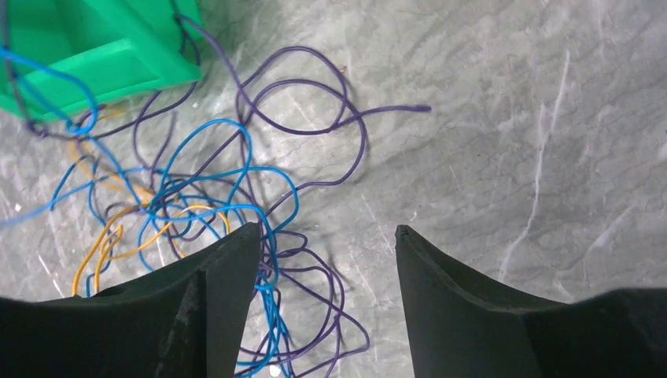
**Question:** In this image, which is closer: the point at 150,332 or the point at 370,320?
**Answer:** The point at 150,332.

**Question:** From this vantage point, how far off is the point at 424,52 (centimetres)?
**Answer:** About 15.3 centimeters.

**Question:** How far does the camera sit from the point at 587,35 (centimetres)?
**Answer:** About 13.4 centimeters.

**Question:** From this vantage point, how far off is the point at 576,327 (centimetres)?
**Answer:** About 4.0 centimeters.

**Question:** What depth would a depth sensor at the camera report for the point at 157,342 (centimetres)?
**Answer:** About 6.6 centimeters.

